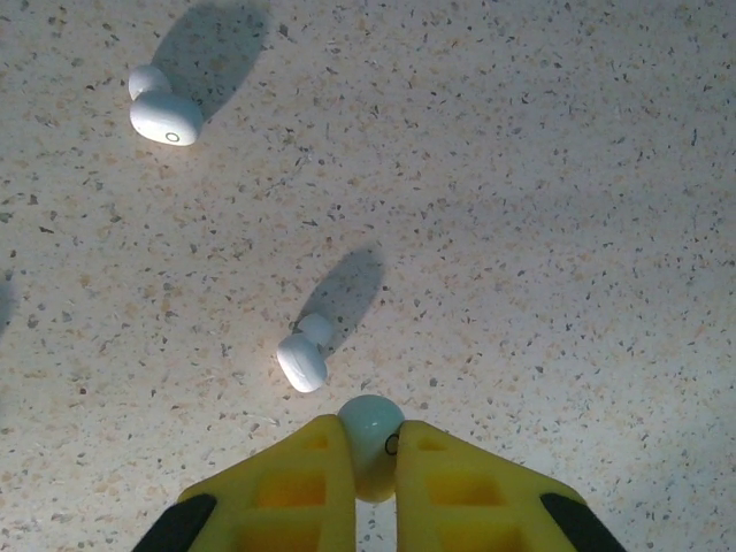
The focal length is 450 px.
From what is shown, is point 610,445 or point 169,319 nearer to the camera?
point 169,319

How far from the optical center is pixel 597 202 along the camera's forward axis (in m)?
0.20

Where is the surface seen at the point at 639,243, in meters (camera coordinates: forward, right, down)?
(0.206, 0.125, -0.017)

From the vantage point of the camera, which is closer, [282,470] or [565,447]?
[282,470]

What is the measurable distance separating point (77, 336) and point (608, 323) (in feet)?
0.70

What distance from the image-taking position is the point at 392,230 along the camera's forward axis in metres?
0.17

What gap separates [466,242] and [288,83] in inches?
3.56

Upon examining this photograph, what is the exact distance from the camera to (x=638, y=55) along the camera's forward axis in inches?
7.80

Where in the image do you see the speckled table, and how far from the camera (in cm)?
[575,173], 19.4 cm

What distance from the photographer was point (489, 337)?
0.619 ft

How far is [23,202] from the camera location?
142 mm

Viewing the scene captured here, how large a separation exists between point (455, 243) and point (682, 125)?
127 mm

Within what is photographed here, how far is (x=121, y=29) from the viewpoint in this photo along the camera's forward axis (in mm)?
145

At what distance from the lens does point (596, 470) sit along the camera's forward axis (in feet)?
0.69

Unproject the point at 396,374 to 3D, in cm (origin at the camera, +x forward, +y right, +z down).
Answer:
(17.9, 1.1, 3.7)

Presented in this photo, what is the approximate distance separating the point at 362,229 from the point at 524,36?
10.5 centimetres

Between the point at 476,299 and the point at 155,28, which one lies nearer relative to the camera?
the point at 155,28

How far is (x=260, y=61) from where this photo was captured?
0.16 m

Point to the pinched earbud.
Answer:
(370,421)
